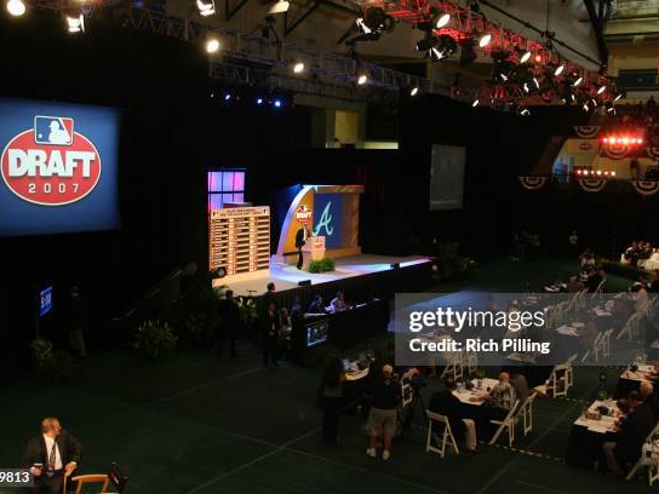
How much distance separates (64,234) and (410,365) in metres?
5.85

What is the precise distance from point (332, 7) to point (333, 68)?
1831 millimetres

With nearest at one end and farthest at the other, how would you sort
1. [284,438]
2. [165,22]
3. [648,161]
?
[284,438], [165,22], [648,161]

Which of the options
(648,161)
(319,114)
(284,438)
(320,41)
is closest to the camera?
(284,438)

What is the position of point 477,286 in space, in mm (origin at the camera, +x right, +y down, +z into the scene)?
(4263, 1131, 21929)

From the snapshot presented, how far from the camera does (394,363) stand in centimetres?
1093

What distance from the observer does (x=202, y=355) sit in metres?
12.8

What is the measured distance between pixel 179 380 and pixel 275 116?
12.9 metres

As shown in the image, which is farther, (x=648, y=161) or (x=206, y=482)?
(x=648, y=161)

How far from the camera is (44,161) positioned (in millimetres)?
11493

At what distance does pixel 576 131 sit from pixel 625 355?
1368 cm

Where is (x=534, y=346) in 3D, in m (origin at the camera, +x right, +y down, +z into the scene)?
(3.13, 1.53, 11.65)

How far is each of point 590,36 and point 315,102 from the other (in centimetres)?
1339

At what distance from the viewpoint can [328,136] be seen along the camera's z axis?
27.8 m

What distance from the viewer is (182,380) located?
11.4 metres

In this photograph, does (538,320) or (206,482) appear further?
(538,320)

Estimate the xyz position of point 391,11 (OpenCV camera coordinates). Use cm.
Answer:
(104, -392, 1270)

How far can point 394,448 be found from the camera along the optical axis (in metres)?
9.09

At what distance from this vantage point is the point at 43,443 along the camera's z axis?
6644 millimetres

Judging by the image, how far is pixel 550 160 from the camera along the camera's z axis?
94.4 ft

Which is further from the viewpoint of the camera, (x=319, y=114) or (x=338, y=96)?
(x=319, y=114)

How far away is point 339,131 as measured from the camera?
2942 centimetres

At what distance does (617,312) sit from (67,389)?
10.2 metres
